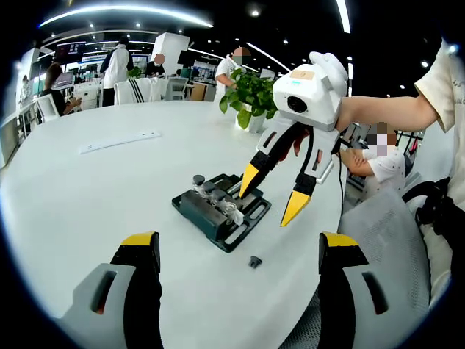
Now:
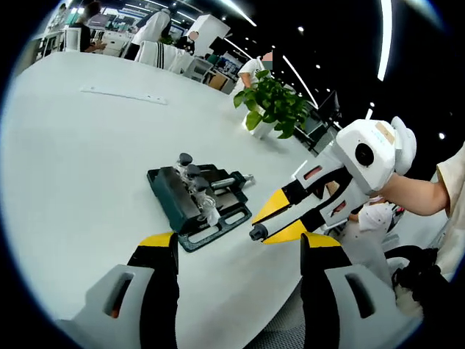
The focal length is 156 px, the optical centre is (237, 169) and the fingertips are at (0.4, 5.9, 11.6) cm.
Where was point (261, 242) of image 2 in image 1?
[281, 225]
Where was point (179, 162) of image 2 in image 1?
[195, 183]
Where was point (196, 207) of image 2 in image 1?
[222, 214]
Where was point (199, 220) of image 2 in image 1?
[228, 224]
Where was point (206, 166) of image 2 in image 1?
[217, 177]
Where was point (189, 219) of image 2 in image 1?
[220, 225]
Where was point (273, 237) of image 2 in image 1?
[287, 215]
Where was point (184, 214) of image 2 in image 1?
[214, 223]
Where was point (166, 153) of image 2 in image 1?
[179, 179]
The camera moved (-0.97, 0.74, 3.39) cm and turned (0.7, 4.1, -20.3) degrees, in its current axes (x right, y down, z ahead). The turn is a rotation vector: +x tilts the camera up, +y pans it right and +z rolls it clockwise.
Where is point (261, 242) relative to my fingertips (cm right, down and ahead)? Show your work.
Match in image 1: (281, 225)
Lens distortion: too large to triangulate
Estimated depth ~ 15.8 cm
Right of the camera ~ 2.7 cm
Down from the camera ~ 8.1 cm
Offset = (right, down, depth) - fingertips = (2.7, 8.1, 15.8) - (0.4, 5.9, 11.6) = (2.3, 2.2, 4.2) cm
Between the fingers? no
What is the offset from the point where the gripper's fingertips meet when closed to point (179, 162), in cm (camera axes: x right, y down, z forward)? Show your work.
Match in image 1: (195, 183)
Lens distortion: small
Corrected for the turn = (195, 183) rotated by (-0.7, -4.1, 20.3) degrees = (180, 167)
Shift in y = 167 - 162 = 5 px, too small to triangulate
Estimated depth ~ 19.5 cm
Right of the camera ~ -7.6 cm
Down from the camera ~ -0.9 cm
Offset = (right, down, depth) - fingertips = (-7.6, -0.9, 19.5) - (0.4, 5.9, 11.6) = (-8.0, -6.8, 7.9) cm
Between the fingers? no
